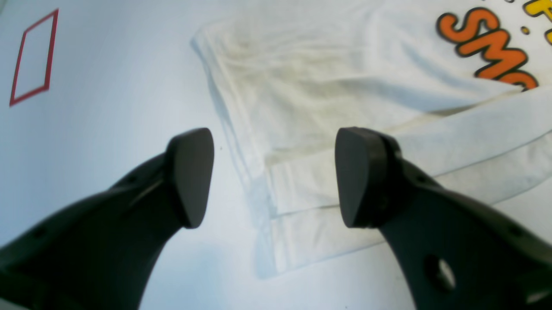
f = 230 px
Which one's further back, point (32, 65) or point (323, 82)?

point (32, 65)

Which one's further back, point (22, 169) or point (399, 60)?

point (22, 169)

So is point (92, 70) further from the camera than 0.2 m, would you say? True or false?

True

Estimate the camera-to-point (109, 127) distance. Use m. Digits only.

0.287

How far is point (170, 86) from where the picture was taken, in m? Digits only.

0.281

